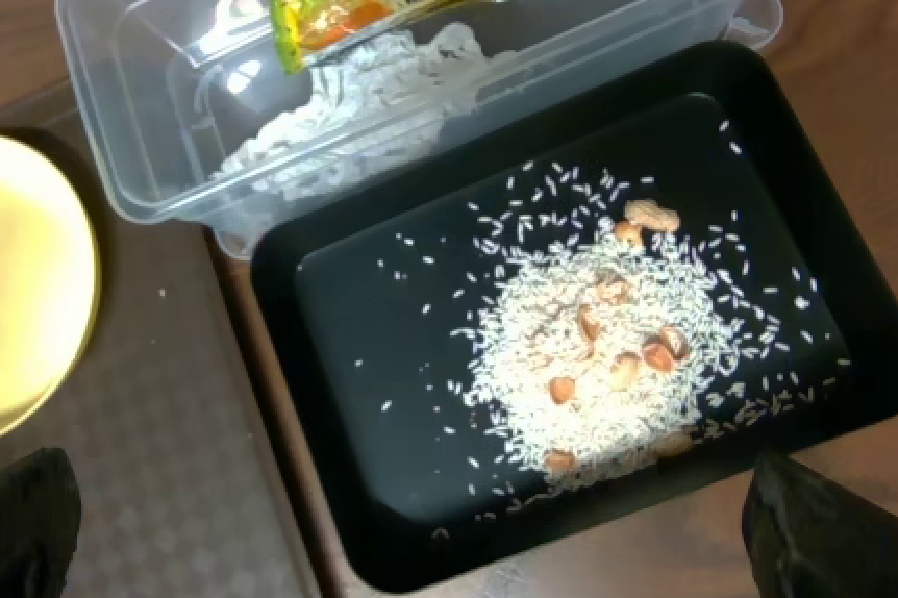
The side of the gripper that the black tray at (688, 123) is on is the right.
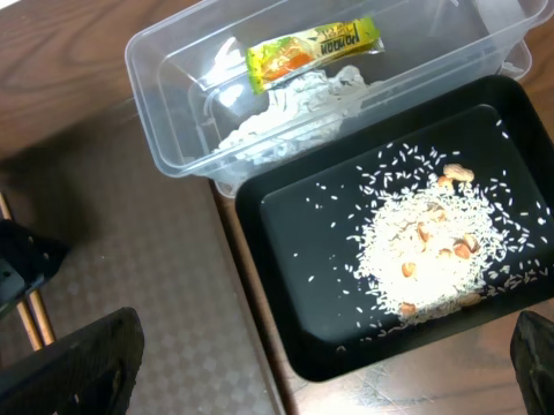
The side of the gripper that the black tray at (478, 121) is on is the right.
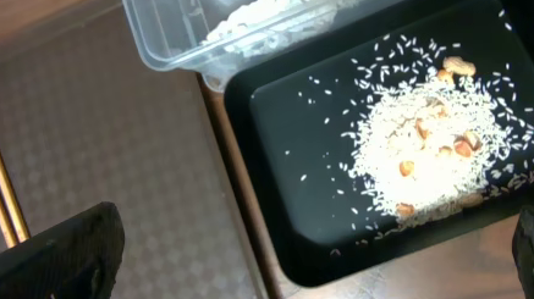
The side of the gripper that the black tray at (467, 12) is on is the right.
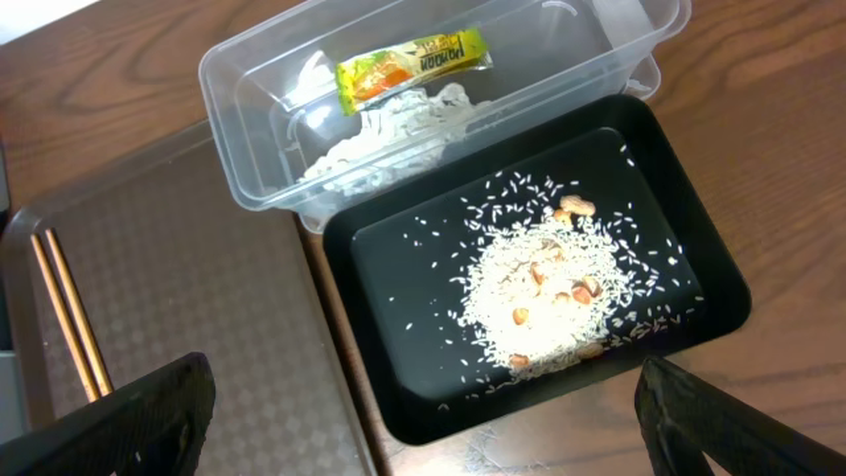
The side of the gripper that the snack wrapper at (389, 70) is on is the left.
